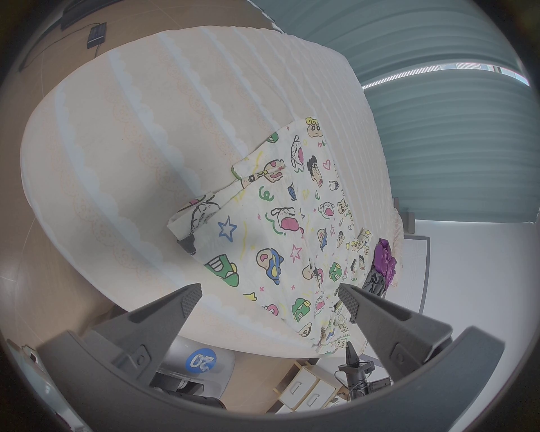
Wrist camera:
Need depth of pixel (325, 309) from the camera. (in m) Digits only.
0.284

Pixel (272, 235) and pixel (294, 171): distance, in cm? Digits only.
11.2

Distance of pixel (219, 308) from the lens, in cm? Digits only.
15.2

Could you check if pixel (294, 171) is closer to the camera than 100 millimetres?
no

